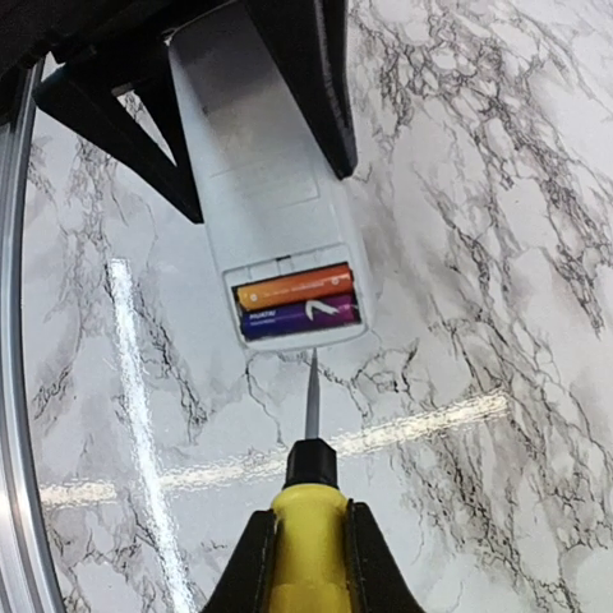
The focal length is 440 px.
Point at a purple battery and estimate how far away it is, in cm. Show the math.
Location: (333, 312)
Edge pixels: (242, 326), (357, 308)
Span in pixels = √((357 − 242)² + (326 − 308)²) = 116 px
Actual span ≈ 4.3 cm
Depth = focal length × actual span ÷ span in pixels = 440 × 4.3 ÷ 116 = 16.3 cm
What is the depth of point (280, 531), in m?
0.085
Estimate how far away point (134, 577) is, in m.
0.215
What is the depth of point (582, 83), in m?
0.321
